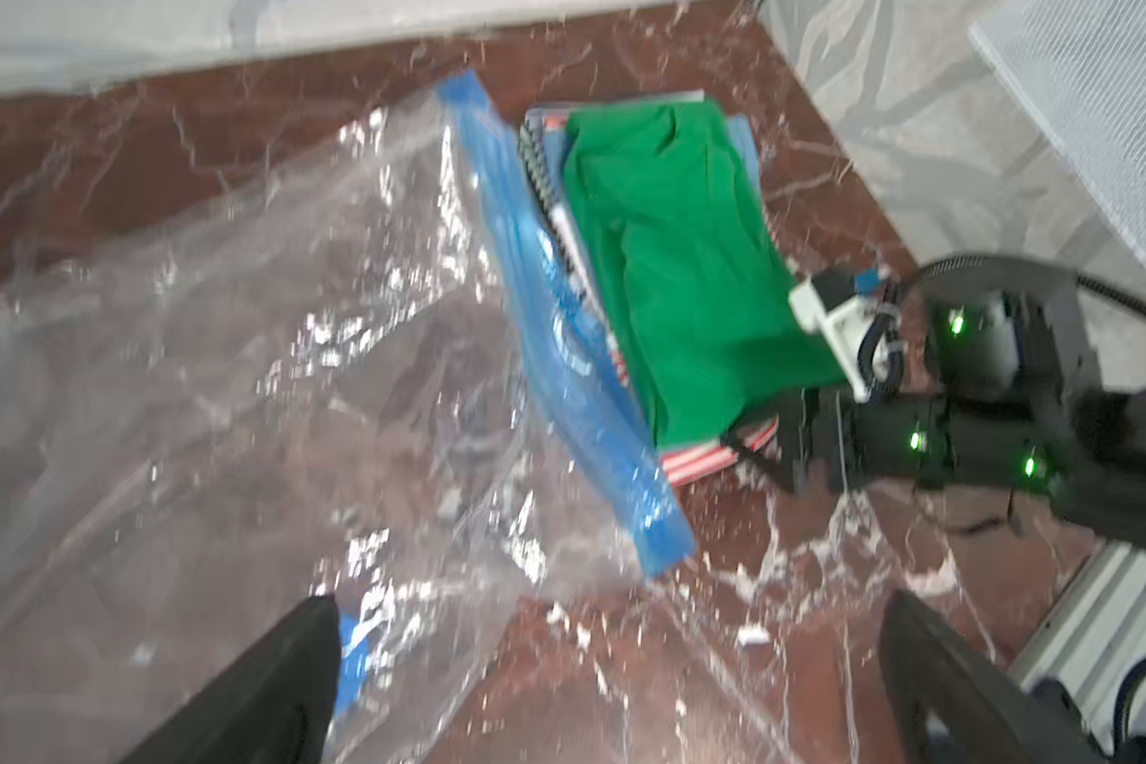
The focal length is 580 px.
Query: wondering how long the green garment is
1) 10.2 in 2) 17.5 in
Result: 1
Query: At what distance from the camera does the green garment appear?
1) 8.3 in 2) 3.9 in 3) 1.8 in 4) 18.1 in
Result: 4
